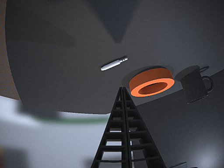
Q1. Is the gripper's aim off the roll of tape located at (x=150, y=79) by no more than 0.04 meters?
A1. no

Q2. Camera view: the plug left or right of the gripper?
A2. left

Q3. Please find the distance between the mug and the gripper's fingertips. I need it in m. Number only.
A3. 0.233

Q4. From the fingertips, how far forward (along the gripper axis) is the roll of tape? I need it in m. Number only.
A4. 0.059

